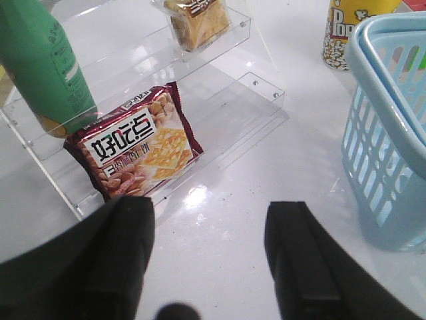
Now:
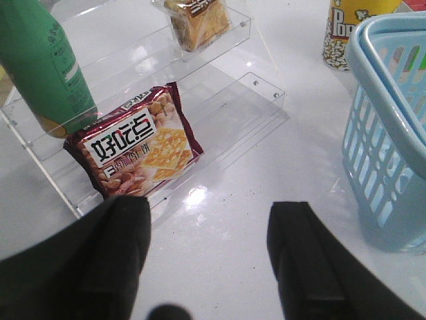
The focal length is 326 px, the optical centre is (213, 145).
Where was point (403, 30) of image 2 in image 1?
[403, 30]
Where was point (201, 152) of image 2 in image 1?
[201, 151]
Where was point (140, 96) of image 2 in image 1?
[140, 96]
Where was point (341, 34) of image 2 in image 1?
[340, 34]
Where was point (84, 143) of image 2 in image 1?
[84, 143]
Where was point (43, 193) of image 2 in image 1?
[43, 193]
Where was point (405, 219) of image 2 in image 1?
[405, 218]
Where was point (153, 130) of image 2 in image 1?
[153, 130]
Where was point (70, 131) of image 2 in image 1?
[70, 130]
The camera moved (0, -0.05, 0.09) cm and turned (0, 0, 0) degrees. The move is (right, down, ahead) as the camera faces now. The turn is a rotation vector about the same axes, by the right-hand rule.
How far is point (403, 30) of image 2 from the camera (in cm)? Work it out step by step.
Match in image 1: (403, 30)
Lens distortion: small
Corrected for the turn = (403, 30) rotated by (0, 0, 0) degrees = (403, 30)
Shift in x = 403 - 403 = 0 px, too small to triangulate
Estimated depth: about 36.3 cm
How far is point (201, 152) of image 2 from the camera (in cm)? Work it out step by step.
Match in image 1: (201, 151)
Lens distortion: small
Corrected for the turn = (201, 151) rotated by (0, 0, 0) degrees = (201, 151)
Shift in y = 151 - 152 = -1 px, too small to triangulate
Estimated depth: about 46.3 cm
